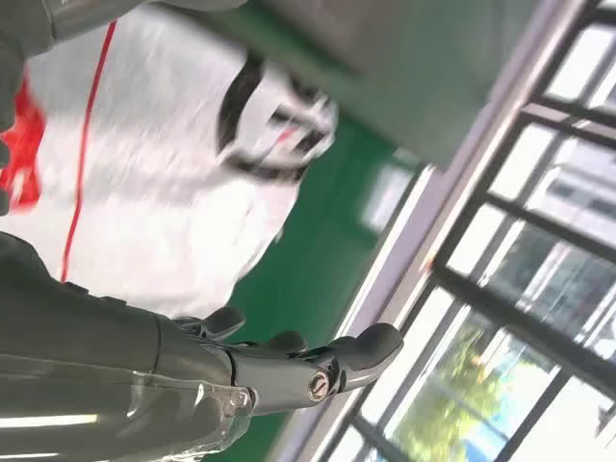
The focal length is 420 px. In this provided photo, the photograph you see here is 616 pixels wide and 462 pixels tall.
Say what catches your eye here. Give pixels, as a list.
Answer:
- package (165, 192)

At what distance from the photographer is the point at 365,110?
17.65 inches

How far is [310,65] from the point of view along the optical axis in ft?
1.19

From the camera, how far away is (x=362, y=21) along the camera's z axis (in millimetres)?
333

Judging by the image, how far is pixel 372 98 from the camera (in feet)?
1.45

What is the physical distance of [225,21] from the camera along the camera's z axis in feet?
0.95

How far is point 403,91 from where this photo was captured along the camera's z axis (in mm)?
474

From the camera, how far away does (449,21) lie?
44.8cm

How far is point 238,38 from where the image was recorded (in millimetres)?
305
